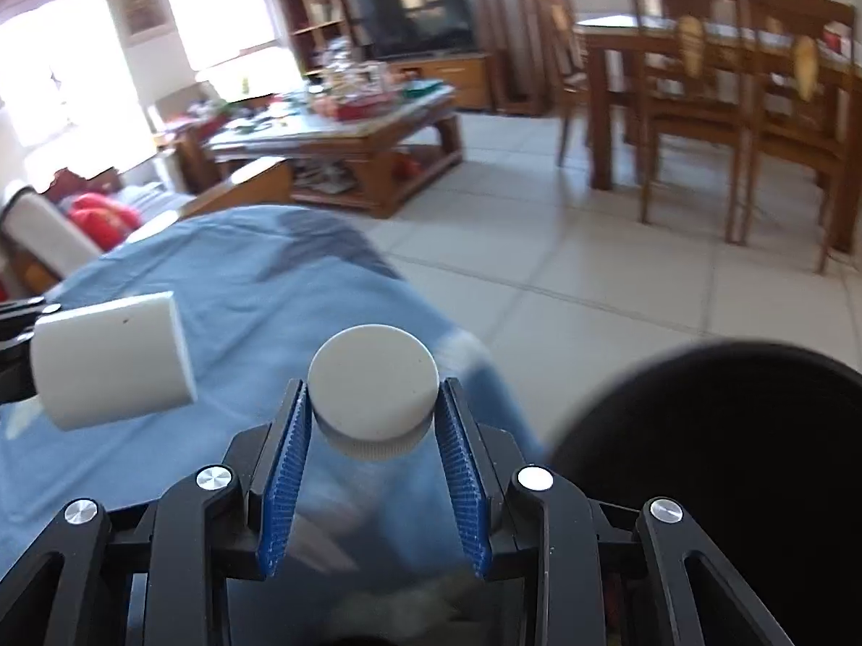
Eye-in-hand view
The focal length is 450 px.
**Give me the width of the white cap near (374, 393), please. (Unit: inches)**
1.4 in

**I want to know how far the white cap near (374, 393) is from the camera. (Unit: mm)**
117 mm

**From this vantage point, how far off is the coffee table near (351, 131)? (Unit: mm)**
2003 mm

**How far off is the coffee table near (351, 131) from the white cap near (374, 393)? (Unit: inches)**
80.1 in

